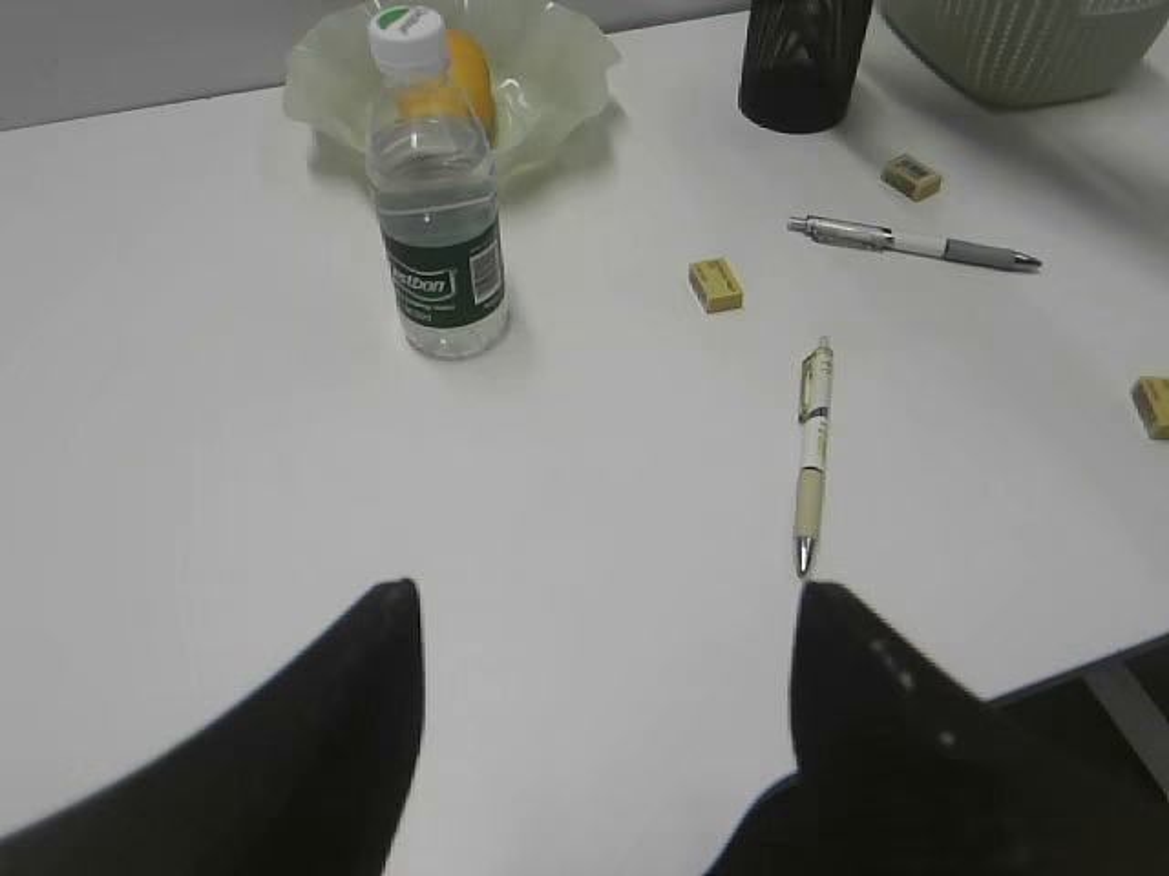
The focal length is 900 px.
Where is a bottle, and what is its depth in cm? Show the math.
Location: (428, 156)
Edges: (372, 195), (493, 167)
Size in the image = sqrt((493 - 372)^2 + (195 - 167)^2) = 124 px
Actual size: about 5.7 cm
Distance from the camera = focal length * actual size / size in the image = 900 * 5.7 / 124 = 41.4 cm
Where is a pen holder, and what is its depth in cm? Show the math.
Location: (800, 55)
Edges: (746, 54), (856, 70)
Size in the image = sqrt((856 - 746)^2 + (70 - 54)^2) = 111 px
Actual size: about 7.3 cm
Distance from the camera = focal length * actual size / size in the image = 900 * 7.3 / 111 = 59.2 cm
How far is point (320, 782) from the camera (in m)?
0.082
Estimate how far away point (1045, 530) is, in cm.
40.6
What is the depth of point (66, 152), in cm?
61.1
